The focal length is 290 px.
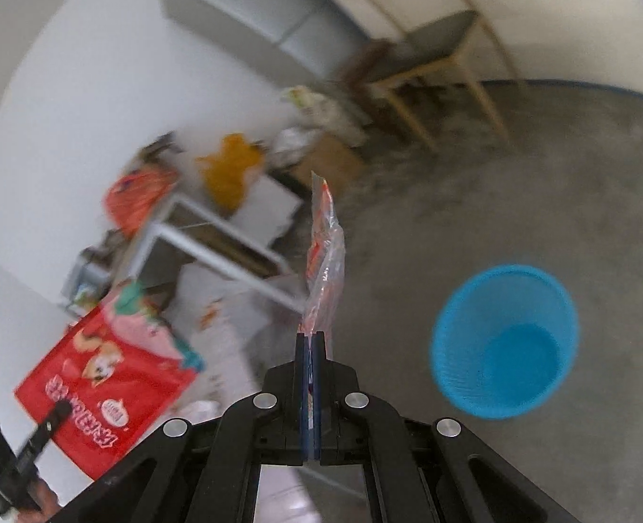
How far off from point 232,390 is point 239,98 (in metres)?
2.005

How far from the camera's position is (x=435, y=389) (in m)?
0.617

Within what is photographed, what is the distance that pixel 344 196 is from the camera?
4.762 ft

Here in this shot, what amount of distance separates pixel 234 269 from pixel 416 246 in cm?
59.0

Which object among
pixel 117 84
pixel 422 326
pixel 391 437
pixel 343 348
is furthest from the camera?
pixel 117 84

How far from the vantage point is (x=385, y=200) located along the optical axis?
1.171m

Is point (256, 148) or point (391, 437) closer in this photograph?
point (391, 437)

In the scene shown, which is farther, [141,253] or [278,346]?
[278,346]

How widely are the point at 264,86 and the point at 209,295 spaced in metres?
1.502

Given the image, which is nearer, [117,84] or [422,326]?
[422,326]

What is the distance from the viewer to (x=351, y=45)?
1320 mm

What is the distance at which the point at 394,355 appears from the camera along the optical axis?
0.766 meters

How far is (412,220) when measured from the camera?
3.255ft

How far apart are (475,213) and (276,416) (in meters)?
0.879

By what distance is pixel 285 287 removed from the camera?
1.242m

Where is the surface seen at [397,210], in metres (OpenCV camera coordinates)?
(0.290, -0.196, 1.077)

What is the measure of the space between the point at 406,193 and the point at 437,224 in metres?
0.252

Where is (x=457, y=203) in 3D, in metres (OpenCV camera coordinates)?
(0.438, -0.191, 0.862)

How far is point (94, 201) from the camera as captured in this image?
166.2cm

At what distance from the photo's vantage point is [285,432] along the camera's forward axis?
0.069 metres

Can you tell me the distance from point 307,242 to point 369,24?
48.49 inches

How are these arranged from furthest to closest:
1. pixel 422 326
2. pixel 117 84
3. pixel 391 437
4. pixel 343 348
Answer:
pixel 117 84, pixel 343 348, pixel 422 326, pixel 391 437

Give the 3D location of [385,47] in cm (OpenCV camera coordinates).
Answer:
(27.2, -88.5, 95.1)
